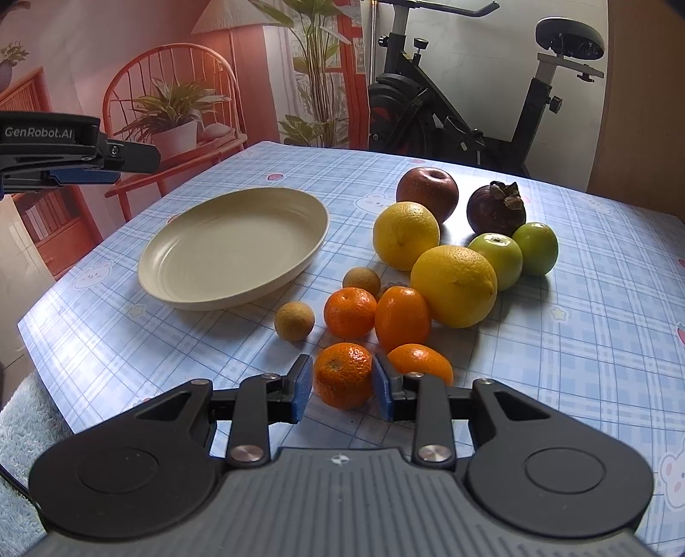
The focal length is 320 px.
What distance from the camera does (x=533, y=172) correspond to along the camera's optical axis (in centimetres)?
107.1

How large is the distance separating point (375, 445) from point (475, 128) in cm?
139.3

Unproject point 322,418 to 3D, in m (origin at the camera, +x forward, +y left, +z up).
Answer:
(0.174, 0.010, -0.079)

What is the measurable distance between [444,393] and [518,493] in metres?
0.043

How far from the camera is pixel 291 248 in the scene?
1.002 feet

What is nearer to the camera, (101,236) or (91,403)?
(91,403)

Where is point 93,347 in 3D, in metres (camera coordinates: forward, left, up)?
(0.230, 0.229, -0.061)

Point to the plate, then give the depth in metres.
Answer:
(180, 274), 0.288 metres

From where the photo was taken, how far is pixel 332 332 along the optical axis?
0.217m

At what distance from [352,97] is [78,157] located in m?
1.150

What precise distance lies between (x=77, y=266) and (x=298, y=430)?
0.408 m

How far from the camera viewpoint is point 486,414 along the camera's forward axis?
69 millimetres

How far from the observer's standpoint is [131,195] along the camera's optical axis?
2.491 feet

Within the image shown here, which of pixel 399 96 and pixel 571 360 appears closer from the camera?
pixel 571 360

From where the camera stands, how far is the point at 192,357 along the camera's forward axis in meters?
0.217

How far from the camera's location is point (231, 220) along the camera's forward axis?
1.179ft

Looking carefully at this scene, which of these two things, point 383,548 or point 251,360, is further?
point 251,360

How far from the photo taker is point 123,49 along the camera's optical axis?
0.518 meters
